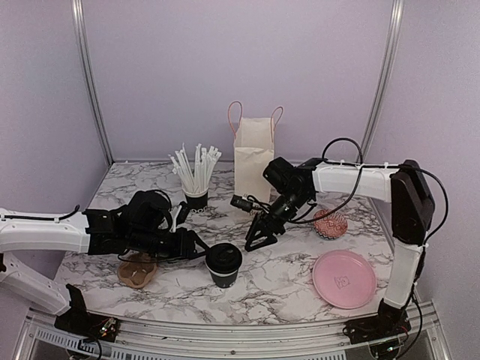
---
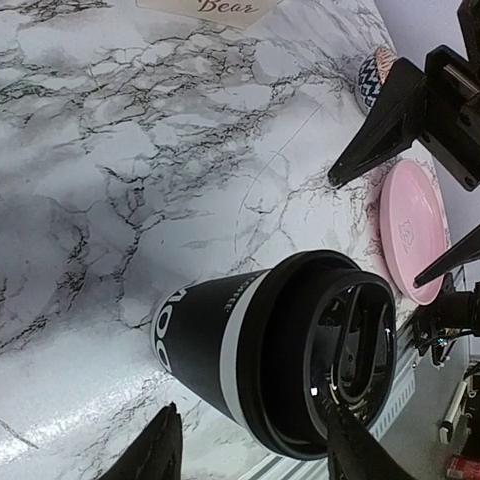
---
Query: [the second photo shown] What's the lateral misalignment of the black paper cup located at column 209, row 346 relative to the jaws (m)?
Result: Left by 0.018 metres
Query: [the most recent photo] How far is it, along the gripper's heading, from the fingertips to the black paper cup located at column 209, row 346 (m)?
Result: 0.038 metres
